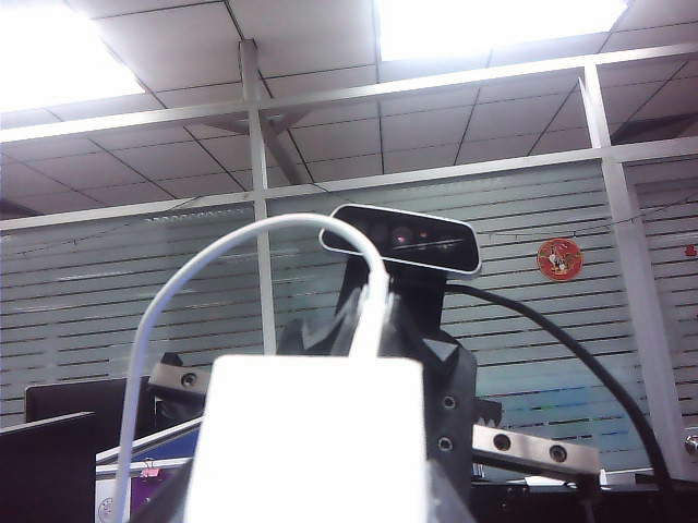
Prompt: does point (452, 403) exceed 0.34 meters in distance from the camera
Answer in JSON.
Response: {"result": false}

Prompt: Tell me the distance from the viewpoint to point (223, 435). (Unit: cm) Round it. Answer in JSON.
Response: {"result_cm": 8}

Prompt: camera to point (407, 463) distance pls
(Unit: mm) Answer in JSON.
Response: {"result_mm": 85}

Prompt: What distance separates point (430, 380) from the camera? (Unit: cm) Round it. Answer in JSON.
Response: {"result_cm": 19}

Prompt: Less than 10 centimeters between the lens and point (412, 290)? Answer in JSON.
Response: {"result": false}

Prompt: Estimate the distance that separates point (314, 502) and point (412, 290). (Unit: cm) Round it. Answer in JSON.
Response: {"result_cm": 15}

